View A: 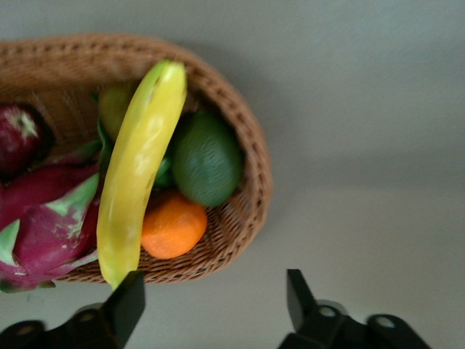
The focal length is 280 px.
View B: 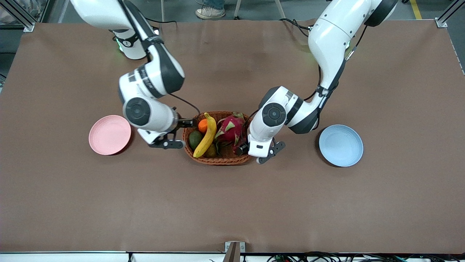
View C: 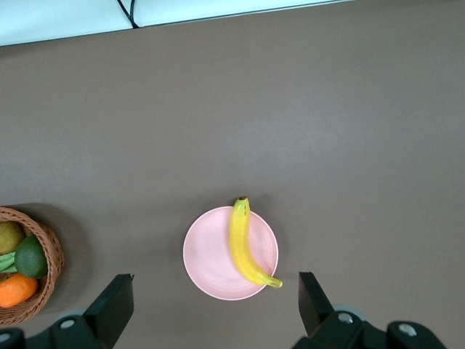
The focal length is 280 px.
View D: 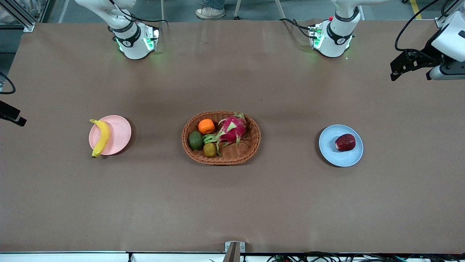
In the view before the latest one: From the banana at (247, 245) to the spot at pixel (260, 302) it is 5.5 inches.
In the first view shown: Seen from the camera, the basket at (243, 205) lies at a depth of 10.9 inches.
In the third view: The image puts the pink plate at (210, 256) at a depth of 23.8 inches.
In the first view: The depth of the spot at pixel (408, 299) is 15.0 inches.
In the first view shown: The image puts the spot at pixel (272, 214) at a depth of 13.4 inches.
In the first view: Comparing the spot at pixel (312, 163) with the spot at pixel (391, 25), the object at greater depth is the spot at pixel (312, 163).
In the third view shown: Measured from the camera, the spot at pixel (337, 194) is 23.3 inches away.
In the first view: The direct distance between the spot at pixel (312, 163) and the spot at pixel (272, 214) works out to 3.1 inches.
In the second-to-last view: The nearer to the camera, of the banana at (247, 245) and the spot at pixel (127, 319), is the spot at pixel (127, 319).
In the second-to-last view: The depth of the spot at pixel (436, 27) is 22.3 inches.
